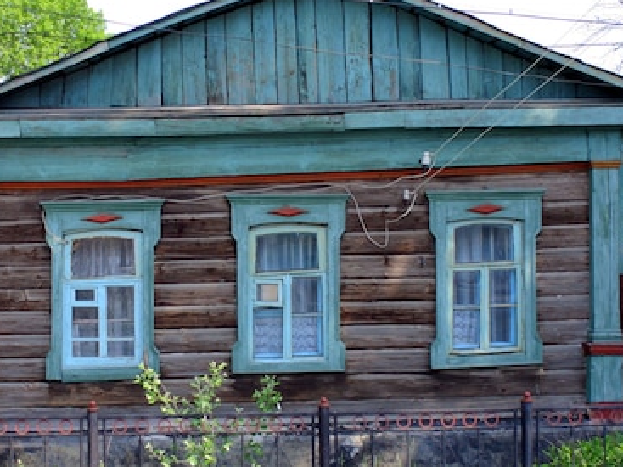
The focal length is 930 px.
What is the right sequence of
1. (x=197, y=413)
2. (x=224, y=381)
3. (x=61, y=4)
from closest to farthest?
(x=197, y=413), (x=224, y=381), (x=61, y=4)

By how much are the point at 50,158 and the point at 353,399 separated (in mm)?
3856

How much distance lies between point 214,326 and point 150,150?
187cm

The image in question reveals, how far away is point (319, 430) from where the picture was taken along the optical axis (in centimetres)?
752

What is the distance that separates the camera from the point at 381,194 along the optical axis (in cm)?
947

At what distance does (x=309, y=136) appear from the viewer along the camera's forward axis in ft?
30.6

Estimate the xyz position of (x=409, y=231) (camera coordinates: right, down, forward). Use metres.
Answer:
(0.98, -0.02, 9.46)

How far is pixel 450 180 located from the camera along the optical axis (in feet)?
31.4

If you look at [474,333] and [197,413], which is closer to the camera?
[197,413]

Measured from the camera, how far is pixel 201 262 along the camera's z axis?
9.20 metres

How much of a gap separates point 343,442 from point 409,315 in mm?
1480

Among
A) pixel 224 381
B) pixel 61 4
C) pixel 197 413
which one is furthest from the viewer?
pixel 61 4

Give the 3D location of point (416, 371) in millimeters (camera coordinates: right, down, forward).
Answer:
(1047, 1377, 9385)

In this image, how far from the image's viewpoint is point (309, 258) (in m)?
9.42

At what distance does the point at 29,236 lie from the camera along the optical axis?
8991mm

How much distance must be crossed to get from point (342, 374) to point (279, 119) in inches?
102

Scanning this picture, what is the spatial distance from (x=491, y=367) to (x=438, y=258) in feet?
3.99

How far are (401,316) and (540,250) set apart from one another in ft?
5.12

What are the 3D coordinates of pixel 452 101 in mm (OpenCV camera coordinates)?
(1422, -1344, 9658)

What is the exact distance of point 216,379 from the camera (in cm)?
838

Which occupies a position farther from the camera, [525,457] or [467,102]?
[467,102]

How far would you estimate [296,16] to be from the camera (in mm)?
9667

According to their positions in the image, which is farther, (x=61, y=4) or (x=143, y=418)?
(x=61, y=4)
